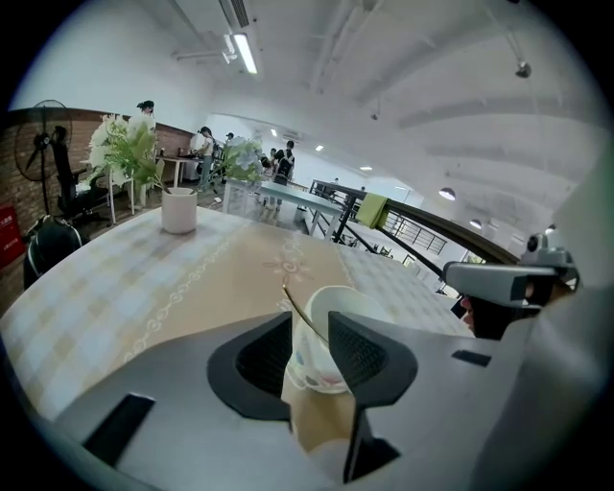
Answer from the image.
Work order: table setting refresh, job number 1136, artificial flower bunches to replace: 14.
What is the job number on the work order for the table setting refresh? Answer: Job number 1136
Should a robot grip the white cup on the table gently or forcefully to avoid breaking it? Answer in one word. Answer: Gently
I'd like the distance from the camera to the spot at pixel (402, 175). [metres] Digits only. Answer: 3.50
How far is the vase located at (177, 209) from me, looking through this camera, in metres? Digits only. Answer: 0.21
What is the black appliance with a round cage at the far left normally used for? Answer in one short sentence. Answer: It is used to blow air and cool people or a room.
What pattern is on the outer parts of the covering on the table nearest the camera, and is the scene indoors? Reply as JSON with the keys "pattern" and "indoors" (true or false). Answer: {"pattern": "checkered", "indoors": true}
